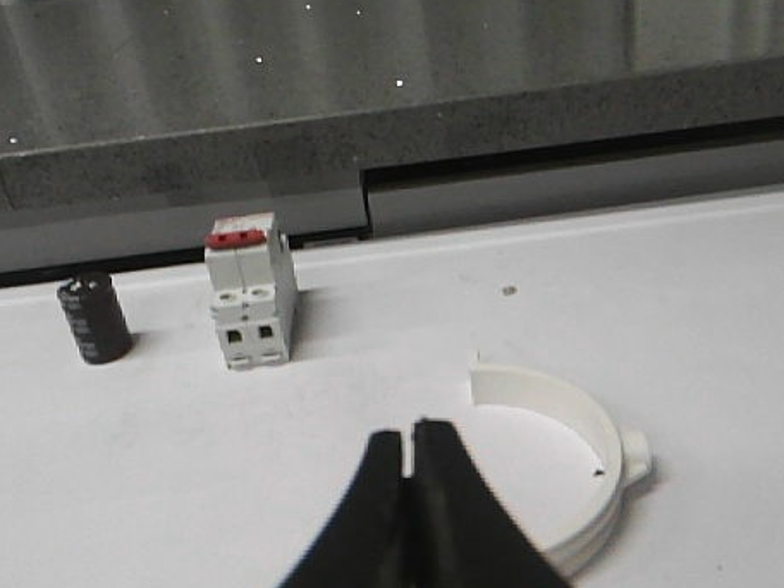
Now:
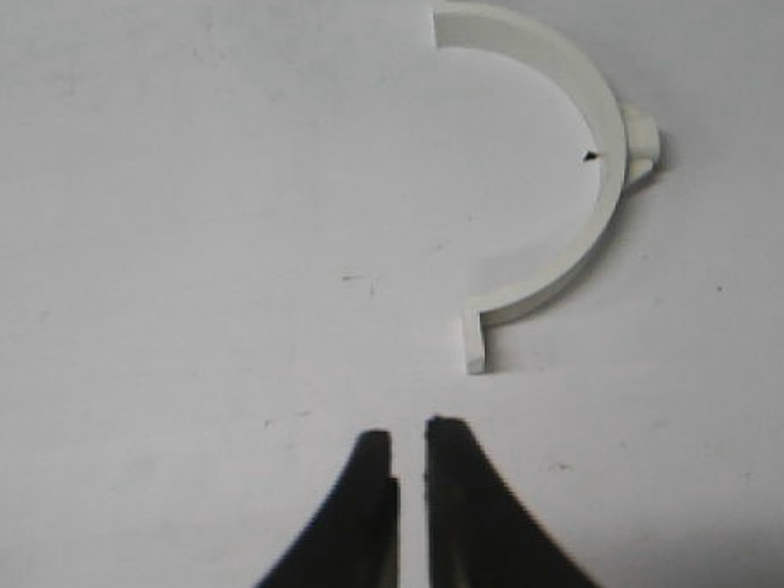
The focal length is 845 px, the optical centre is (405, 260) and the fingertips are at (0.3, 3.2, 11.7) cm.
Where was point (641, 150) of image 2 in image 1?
[634, 454]
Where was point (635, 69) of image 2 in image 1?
[630, 417]
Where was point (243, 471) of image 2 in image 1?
out of view
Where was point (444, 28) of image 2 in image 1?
[478, 388]
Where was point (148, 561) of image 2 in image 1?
out of view
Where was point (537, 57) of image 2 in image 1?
[551, 405]
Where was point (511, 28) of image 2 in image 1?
[527, 378]
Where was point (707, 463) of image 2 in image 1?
out of view
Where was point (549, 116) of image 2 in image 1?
[563, 447]
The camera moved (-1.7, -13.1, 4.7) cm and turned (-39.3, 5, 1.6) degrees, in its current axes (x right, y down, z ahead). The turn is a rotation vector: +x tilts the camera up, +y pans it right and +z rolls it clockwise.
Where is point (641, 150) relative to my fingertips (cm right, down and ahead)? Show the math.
Same point in image 1: (634, 454)
Lens distortion: small
Without the rotation = (634, 454) rotated by (39.3, -5, -1.6) degrees = (567, -163)
Shift in y = -163 - 150 = -313 px
Pixels from centre = -163 - 260 = -423 px
Depth = (focal length * move down - pixels from centre * move ahead) / shift = (845 * (-13.1) - (-423) * 4.7) / (-313) = (-11069.5 - (-1988.1)) / (-313) = -9081.4 / (-313) = 29.0 cm
Right of the camera = (x - centre x) * depth / focal length = (641 - 405) * 29.0 / 845 = 8.1 cm
Down from the camera = (y - centre y) * depth / focal length = (150 - 260) * 29.0 / 845 = -3.8 cm
Offset = (right, down, depth) - fingertips = (8.1, -3.8, 29.0) - (0.3, 3.2, 11.7) = (7.8, -7.0, 17.3) cm
Would the fingertips close on that exact spot? no
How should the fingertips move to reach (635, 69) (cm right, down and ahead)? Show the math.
Same point in image 1: (630, 417)
Lens distortion: small
Without the rotation = (630, 417) rotated by (39.3, -5, -1.6) degrees = (568, -208)
Shift in y = -208 - 69 = -277 px
Pixels from centre = -208 - 260 = -468 px
Depth = (focal length * move down - pixels from centre * move ahead) / shift = (845 * (-13.1) - (-468) * 4.7) / (-277) = (-11069.5 - (-2199.6)) / (-277) = -8869.9 / (-277) = 32.0 cm
Right of the camera = (x - centre x) * depth / focal length = (635 - 405) * 32.0 / 845 = 8.7 cm
Down from the camera = (y - centre y) * depth / focal length = (69 - 260) * 32.0 / 845 = -7.2 cm
Offset = (right, down, depth) - fingertips = (8.7, -7.2, 32.0) - (0.3, 3.2, 11.7) = (8.4, -10.4, 20.3) cm
Would the fingertips close on that exact spot? no
